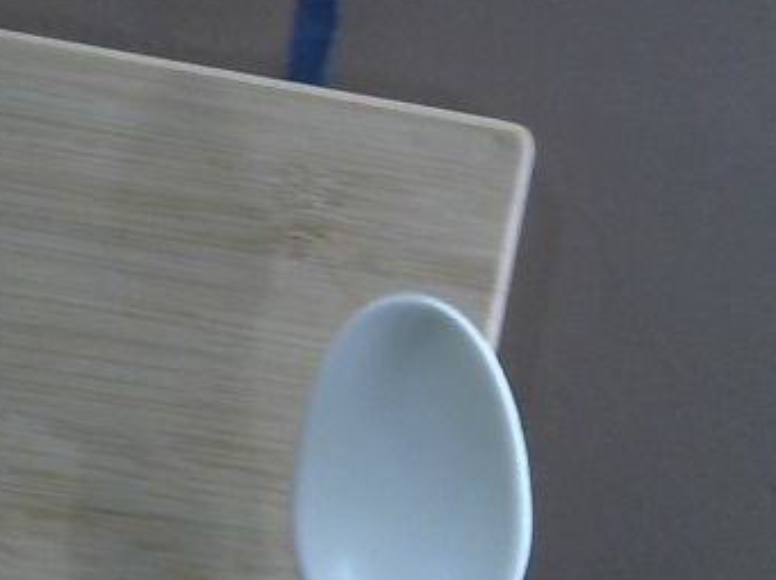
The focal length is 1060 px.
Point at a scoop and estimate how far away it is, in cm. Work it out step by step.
Position in the image: (413, 496)
Opposite edges: (296, 549), (529, 549)
Size in the image = 529 - 296 = 233 px
Actual size: about 3.4 cm
Distance from the camera = focal length * actual size / size in the image = 1060 * 3.4 / 233 = 15.5 cm
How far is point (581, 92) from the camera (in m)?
0.231
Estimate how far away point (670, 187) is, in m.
0.233
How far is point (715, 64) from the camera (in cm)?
23.3
